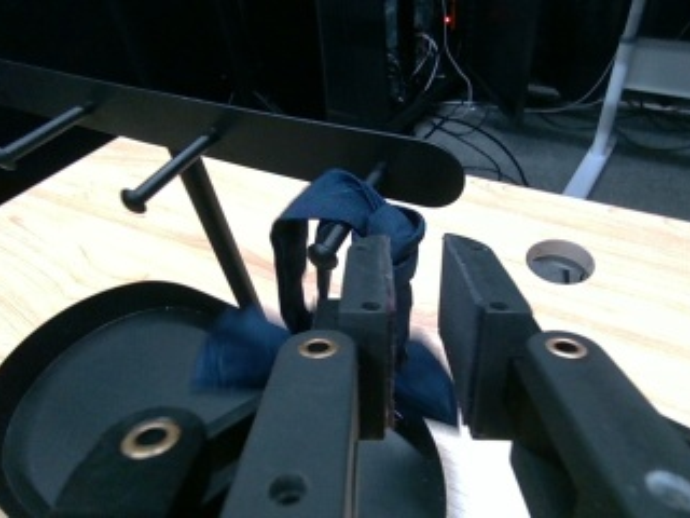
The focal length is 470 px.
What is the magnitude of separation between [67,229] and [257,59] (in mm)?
1123

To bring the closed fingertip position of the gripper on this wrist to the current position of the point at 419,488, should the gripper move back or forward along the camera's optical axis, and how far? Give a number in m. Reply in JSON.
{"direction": "forward", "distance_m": 0.129}

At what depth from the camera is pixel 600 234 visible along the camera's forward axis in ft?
1.173

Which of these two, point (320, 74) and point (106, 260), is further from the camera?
point (320, 74)

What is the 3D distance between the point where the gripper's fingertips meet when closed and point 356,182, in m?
0.042

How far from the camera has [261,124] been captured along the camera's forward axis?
158 mm

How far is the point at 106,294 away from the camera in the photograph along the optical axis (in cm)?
35.0

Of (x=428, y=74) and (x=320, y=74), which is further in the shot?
(x=428, y=74)

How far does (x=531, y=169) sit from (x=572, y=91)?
495mm

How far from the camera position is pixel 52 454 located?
292 millimetres

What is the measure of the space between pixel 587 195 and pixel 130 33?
1355 millimetres

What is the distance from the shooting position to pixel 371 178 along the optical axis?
0.459 feet

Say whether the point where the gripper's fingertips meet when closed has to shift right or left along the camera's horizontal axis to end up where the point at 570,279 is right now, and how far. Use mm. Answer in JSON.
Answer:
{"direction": "right", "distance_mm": 153}

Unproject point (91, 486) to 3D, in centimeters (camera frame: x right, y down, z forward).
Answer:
(-2.7, 2.5, 5.2)

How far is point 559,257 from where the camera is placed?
0.365m

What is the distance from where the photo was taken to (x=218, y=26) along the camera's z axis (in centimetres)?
132.7

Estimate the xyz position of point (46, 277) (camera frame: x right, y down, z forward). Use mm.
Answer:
(-257, 16, 420)

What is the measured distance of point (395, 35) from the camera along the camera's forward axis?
1.622m

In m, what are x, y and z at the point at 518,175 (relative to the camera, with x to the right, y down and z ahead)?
(0.550, -0.263, 1.446)

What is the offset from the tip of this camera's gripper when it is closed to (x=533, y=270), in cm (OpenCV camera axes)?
(13.1, 0.1, 24.5)

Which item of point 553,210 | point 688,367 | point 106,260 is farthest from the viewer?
point 106,260

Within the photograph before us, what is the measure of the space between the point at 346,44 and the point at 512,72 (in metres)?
0.511

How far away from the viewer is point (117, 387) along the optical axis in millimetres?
320

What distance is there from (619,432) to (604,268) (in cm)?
32.3

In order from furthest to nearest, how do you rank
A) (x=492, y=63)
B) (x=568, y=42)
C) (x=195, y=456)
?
(x=568, y=42)
(x=492, y=63)
(x=195, y=456)

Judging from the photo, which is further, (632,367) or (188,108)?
(632,367)

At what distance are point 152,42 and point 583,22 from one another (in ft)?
4.554
